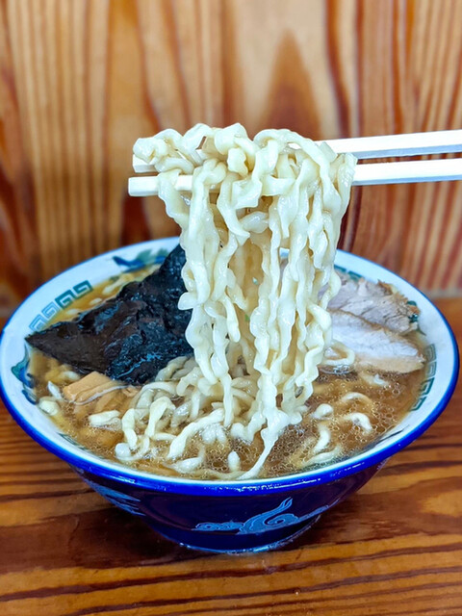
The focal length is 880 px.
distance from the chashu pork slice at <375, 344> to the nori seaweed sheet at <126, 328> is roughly 119 mm
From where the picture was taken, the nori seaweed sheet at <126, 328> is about 412 mm away.
